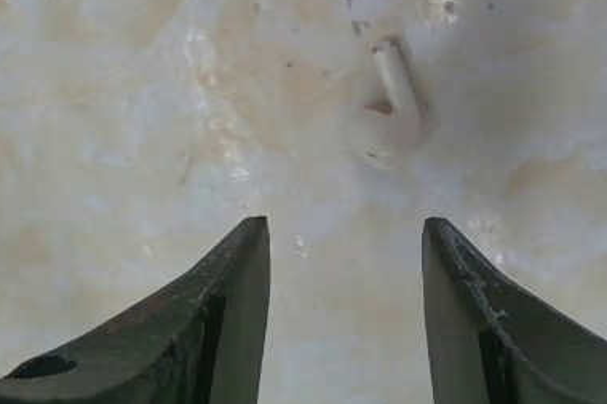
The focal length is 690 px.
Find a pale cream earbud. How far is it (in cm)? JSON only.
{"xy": [385, 131], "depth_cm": 18.6}
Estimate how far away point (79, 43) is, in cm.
20.7
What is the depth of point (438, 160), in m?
0.184
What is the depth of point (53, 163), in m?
0.222
